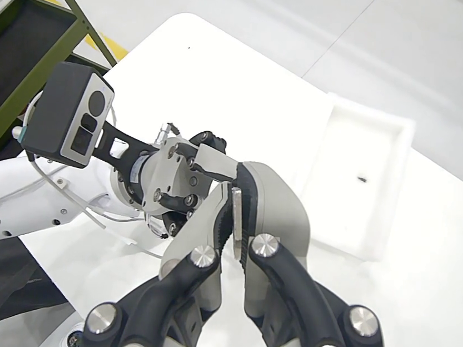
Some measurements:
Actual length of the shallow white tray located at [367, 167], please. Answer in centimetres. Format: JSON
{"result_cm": 24.9}
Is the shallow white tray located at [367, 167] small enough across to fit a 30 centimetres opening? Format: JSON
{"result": true}
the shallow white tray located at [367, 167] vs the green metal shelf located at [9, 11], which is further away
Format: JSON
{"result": "green metal shelf"}
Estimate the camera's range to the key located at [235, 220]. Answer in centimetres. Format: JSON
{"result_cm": 11.6}
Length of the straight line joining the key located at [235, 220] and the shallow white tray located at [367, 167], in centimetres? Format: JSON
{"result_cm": 41.1}
